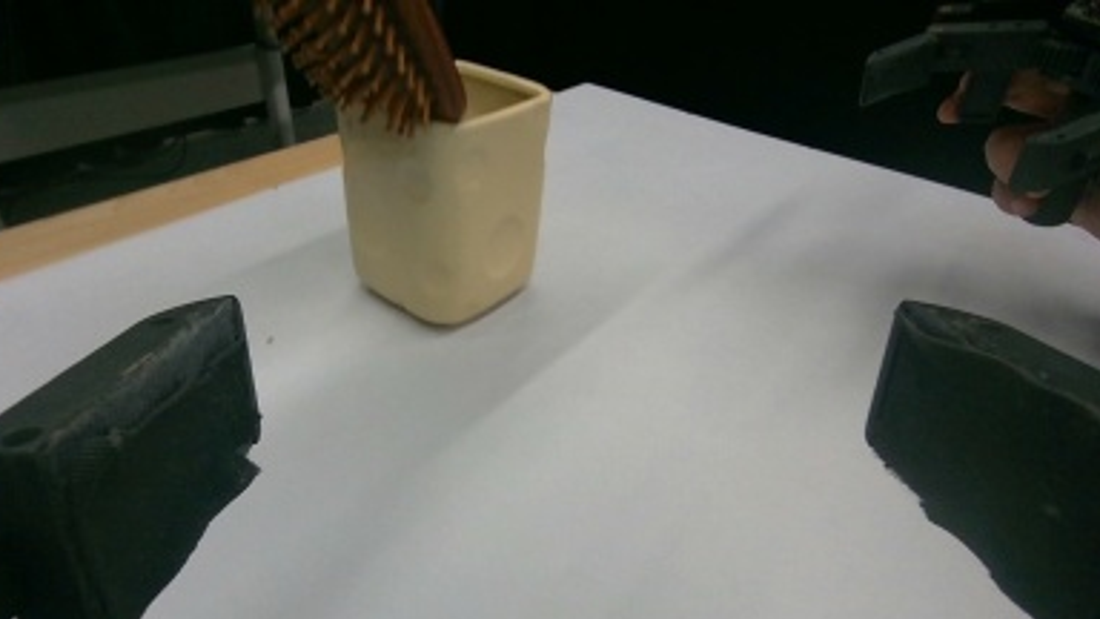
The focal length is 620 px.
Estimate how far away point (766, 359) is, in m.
0.329
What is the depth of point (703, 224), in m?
0.441
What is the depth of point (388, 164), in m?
0.280
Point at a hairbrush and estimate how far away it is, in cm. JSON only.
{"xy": [368, 50], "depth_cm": 23.1}
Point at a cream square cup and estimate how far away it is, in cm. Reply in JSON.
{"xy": [445, 184], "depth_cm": 26.8}
